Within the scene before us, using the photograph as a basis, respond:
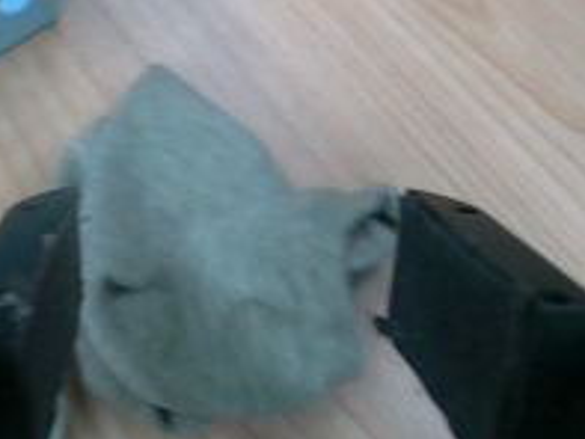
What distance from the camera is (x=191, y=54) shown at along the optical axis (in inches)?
7.31

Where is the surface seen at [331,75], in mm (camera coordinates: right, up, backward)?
(10, 42, -194)

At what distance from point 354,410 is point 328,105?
8.5 centimetres

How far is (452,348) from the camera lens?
9.1cm

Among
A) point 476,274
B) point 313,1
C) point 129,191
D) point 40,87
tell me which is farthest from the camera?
point 313,1

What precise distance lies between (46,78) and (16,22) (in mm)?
18

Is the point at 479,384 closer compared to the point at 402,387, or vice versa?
the point at 479,384

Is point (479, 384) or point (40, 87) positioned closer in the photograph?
point (479, 384)

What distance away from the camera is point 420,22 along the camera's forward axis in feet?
0.676

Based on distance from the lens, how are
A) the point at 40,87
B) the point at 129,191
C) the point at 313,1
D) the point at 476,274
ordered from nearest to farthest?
the point at 476,274, the point at 129,191, the point at 40,87, the point at 313,1

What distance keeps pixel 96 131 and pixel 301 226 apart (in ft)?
0.181

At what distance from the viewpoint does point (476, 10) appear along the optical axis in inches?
8.33

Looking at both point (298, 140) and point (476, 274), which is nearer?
point (476, 274)

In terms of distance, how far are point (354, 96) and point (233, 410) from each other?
0.098 meters

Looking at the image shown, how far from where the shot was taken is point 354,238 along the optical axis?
0.154 m

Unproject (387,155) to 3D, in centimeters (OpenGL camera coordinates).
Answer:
(2.6, 1.8, -19.1)

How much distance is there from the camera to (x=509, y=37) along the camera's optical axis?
8.32 inches

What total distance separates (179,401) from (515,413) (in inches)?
3.13

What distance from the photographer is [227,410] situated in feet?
0.476

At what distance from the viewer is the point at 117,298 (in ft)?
0.458

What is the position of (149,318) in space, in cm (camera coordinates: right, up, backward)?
(-3.2, -2.2, -14.3)

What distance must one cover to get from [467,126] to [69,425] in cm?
13.8

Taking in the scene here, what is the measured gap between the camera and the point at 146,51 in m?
0.183
